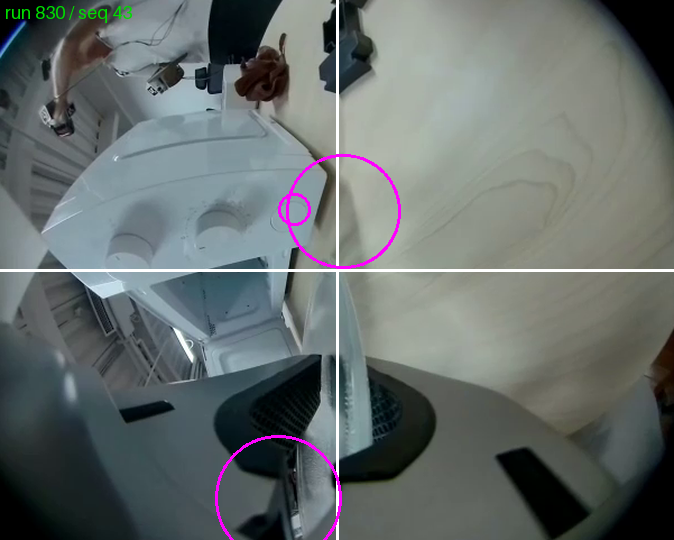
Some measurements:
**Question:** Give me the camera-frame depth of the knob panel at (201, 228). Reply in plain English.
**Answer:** Around 98mm.

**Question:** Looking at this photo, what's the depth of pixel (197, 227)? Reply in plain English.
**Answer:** Pixel (197, 227) sits about 99mm away.

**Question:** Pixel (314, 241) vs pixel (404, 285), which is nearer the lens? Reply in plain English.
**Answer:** Pixel (404, 285), it seems.

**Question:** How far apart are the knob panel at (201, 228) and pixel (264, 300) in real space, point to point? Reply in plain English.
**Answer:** That's roughly 406mm.

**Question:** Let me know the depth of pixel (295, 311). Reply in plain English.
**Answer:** 402mm or so.

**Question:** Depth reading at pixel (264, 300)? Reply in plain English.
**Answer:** Around 467mm.

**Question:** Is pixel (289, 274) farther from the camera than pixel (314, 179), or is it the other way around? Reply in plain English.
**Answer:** It's pixel (289, 274).

